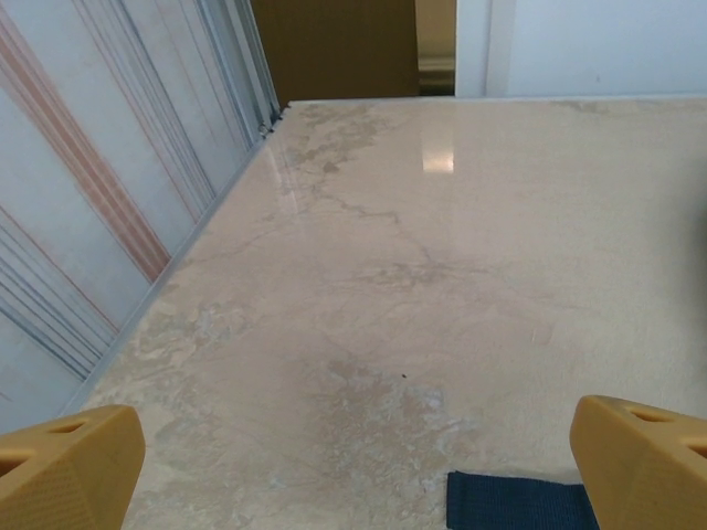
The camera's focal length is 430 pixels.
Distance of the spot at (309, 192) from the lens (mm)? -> 396 millimetres.
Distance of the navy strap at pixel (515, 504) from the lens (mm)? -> 198 millimetres.
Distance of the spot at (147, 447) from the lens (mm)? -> 251 millimetres.
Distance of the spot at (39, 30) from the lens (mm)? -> 281 millimetres.
